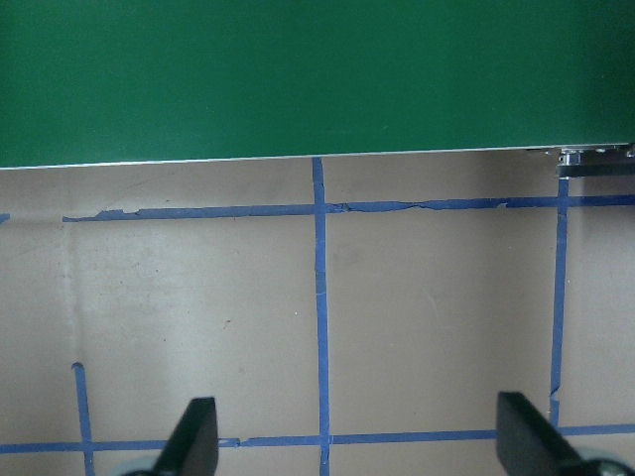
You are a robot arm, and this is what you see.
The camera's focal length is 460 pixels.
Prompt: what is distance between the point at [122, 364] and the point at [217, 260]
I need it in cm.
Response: Approximately 14.6 centimeters

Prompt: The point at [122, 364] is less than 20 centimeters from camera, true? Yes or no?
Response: No

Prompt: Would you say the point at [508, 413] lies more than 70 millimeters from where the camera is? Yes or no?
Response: Yes

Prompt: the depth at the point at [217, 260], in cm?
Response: Approximately 45.5 centimeters

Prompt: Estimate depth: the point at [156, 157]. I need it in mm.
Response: Approximately 372 millimeters

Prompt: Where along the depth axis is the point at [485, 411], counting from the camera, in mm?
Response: Approximately 476 millimeters

